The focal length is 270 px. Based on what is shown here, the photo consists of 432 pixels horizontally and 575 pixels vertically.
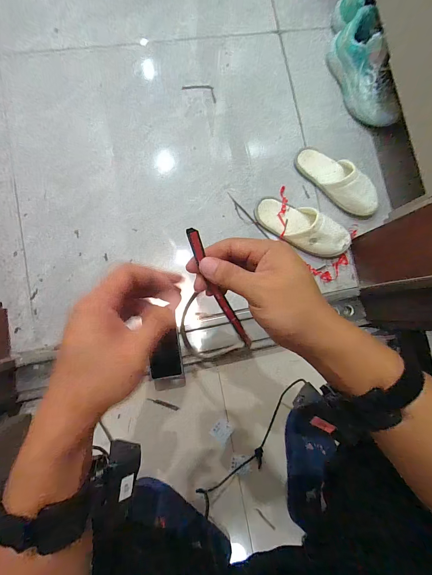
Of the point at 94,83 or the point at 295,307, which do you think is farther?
the point at 94,83

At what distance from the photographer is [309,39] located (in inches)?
32.69

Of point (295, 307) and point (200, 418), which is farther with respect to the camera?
point (200, 418)

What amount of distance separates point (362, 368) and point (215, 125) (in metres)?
0.77

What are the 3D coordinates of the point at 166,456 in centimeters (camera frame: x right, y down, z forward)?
(-12.6, 43.6, 69.6)

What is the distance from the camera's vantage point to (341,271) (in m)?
0.78

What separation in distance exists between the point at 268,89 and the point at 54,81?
23.82 inches

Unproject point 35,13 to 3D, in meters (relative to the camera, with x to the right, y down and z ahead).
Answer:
(-0.504, -0.767, 0.758)

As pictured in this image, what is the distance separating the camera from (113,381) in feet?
0.69

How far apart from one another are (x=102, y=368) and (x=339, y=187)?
78.3cm

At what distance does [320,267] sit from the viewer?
77.6 centimetres

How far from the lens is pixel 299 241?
2.453 ft

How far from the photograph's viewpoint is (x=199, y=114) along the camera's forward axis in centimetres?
77.5

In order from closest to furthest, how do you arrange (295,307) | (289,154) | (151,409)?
(295,307), (151,409), (289,154)

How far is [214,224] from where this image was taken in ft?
2.49

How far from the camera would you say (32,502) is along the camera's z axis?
7.93 inches

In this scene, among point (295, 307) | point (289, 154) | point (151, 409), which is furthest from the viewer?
point (289, 154)

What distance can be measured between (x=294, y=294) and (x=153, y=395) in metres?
0.61

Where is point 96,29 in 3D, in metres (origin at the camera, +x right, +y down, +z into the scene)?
(-0.339, -0.731, 0.767)

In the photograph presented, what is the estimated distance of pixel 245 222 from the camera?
767 millimetres

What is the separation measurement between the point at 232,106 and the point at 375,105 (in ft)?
1.32

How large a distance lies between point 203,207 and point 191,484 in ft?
2.39

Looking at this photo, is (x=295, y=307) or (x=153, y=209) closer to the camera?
(x=295, y=307)
